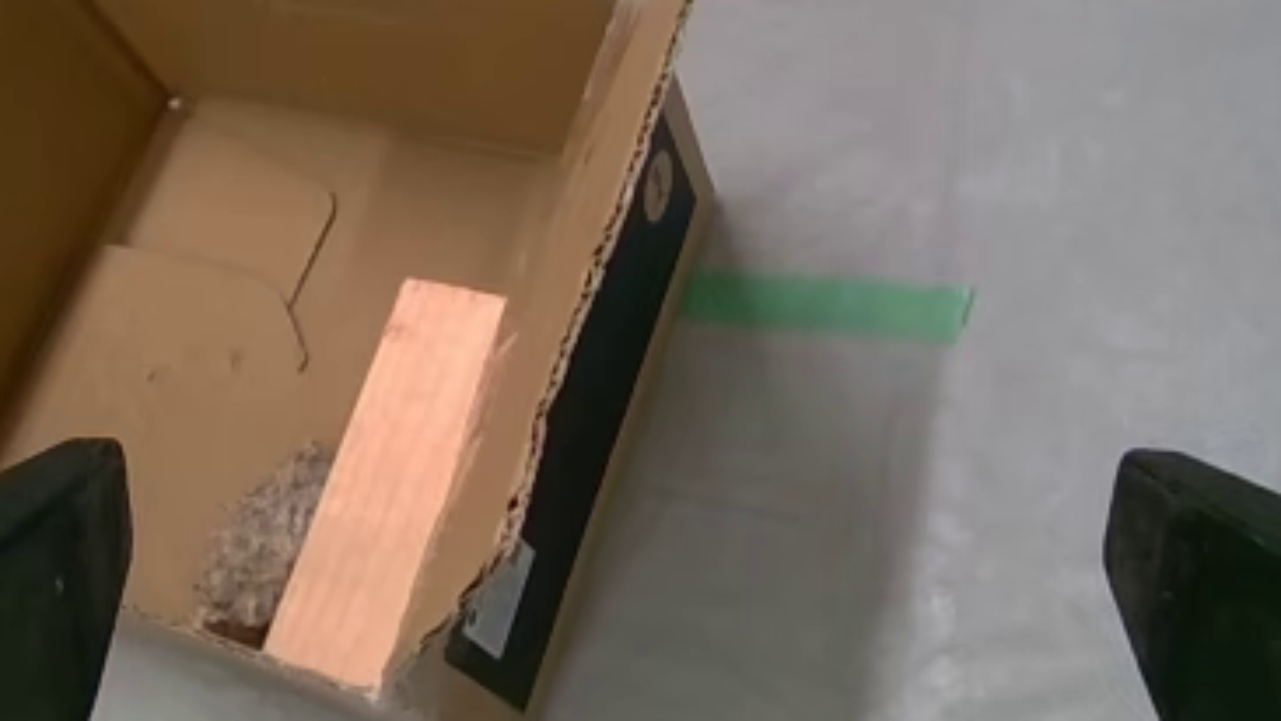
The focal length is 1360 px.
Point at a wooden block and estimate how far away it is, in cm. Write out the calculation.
Position in the image: (390, 477)
Opposite edges: (319, 675), (455, 289)
Size in the image = √((455 − 319)² + (675 − 289)²) = 409 px
Actual size ≈ 11.9 cm
Distance from the camera = focal length × actual size ÷ size in the image = 1360 × 11.9 ÷ 409 = 39.6 cm
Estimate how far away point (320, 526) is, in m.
0.397
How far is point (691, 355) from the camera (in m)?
0.438
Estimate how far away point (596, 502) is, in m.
0.412
